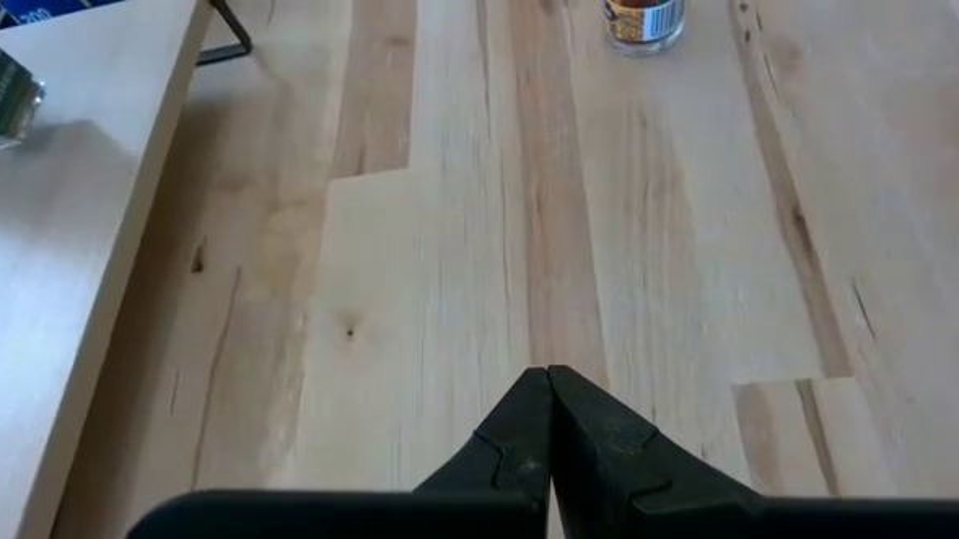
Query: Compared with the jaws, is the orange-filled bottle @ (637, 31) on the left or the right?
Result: right
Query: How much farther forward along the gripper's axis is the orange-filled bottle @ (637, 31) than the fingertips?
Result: 19.2 centimeters
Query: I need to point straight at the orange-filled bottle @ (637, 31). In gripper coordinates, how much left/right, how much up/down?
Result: 6.0 centimeters to the right, 9.1 centimeters up
